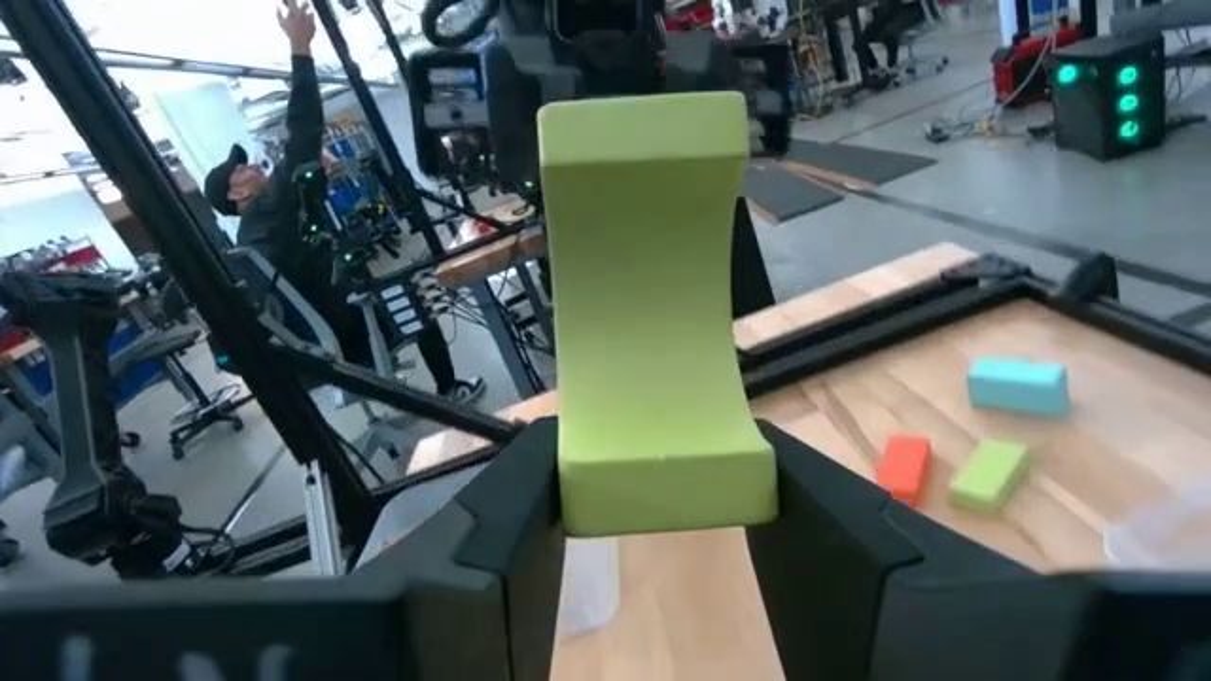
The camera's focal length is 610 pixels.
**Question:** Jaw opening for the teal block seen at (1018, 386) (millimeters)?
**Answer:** 40 millimeters.

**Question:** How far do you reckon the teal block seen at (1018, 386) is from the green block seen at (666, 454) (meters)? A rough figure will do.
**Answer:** 0.48 meters.

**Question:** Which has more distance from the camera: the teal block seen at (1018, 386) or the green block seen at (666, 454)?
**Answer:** The teal block.

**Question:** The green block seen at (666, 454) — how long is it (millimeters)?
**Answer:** 63 millimeters.

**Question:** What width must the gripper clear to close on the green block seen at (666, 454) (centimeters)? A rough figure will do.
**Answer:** 3 centimeters.

